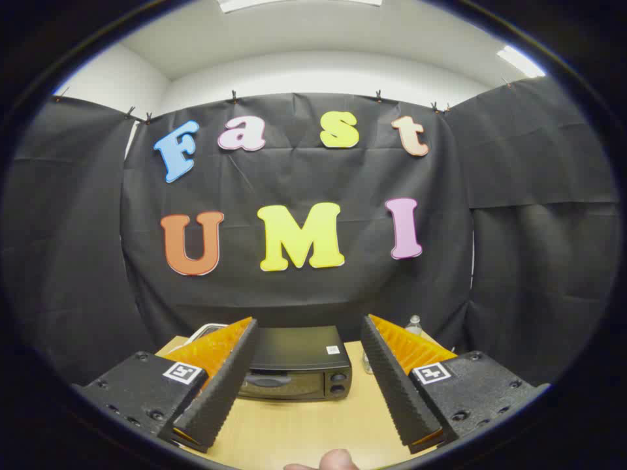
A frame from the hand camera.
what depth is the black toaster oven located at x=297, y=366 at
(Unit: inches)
The black toaster oven located at x=297, y=366 sits about 15.9 in away.
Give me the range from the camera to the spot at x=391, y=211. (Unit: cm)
Its depth is about 88.3 cm.
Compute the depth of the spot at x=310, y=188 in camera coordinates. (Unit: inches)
Around 34.7 in.
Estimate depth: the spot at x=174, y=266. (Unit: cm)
I'd say 80.5 cm.
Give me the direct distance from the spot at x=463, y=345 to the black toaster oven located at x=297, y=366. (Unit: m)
Estimated: 1.127 m.
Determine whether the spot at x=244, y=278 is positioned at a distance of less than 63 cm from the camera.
No
